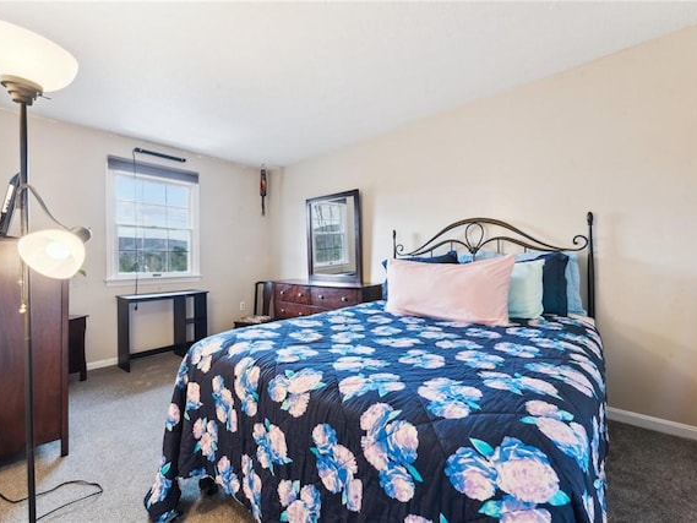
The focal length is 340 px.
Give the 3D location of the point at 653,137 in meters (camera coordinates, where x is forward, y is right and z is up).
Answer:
(2.08, 1.83, 0.74)

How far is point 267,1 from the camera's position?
1.67 metres

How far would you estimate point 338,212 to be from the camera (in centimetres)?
380

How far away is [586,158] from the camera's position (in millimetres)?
2298

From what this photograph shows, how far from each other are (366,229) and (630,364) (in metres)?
2.32

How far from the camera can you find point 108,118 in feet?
9.59

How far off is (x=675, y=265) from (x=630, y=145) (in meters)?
0.77

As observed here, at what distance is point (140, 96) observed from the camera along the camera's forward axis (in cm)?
254

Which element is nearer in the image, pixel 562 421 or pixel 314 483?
pixel 562 421

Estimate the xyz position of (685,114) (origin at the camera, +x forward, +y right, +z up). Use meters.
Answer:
(2.00, 1.93, 0.84)

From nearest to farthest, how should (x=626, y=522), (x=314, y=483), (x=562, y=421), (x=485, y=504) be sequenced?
1. (x=485, y=504)
2. (x=562, y=421)
3. (x=314, y=483)
4. (x=626, y=522)

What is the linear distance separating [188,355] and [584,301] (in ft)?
8.09

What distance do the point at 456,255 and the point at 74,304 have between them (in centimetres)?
345

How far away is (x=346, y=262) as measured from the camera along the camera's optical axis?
373 centimetres

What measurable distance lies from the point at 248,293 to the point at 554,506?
4.28 metres

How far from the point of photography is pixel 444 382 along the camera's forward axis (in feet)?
3.36

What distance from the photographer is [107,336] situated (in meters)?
3.28

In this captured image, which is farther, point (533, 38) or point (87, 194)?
point (87, 194)

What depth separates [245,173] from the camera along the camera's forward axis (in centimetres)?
449

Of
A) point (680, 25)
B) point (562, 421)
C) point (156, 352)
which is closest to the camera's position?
point (562, 421)

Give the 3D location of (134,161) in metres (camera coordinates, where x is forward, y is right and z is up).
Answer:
(3.44, -2.24, 1.05)

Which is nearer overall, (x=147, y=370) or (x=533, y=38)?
(x=533, y=38)

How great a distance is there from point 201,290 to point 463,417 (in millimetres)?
3727
